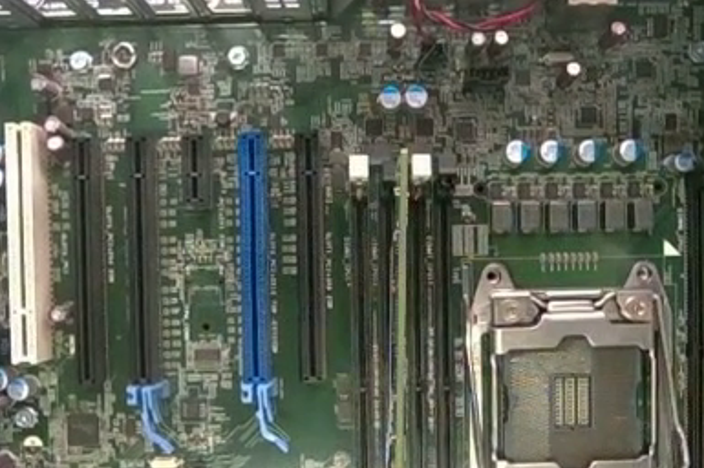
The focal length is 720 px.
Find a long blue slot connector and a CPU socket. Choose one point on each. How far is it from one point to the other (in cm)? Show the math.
Long blue slot connector: pixel (258, 384), depth ~ 25.9 cm
CPU socket: pixel (575, 415), depth ~ 26.7 cm
Offset in the image plane ~ 11.7 cm
Depth offset = 26.7 - 25.9 = 0.8 cm
Straight-line distance = sqrt(offset in the image plane**2 + depth offset**2) = sqrt(11.7**2 + 0.8**2) = 11.7 cm
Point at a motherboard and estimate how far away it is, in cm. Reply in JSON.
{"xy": [302, 284], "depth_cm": 26.7}
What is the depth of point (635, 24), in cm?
26.7
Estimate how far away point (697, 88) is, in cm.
26.7
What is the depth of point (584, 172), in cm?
26.7
